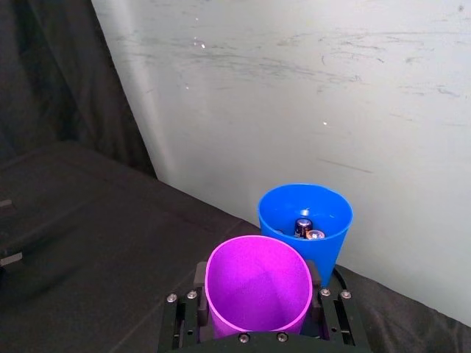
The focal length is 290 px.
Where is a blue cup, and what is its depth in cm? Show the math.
Location: (275, 201)
Edge pixels: (272, 189), (340, 247)
Apparent size = √((340 − 272)² + (247 − 189)²) = 89 px
True size ≈ 6.4 cm
Distance from the camera = focal length × true size ÷ apparent size = 290 × 6.4 ÷ 89 = 20.9 cm
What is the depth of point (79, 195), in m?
0.546
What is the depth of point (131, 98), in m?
1.019
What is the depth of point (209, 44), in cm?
68.9
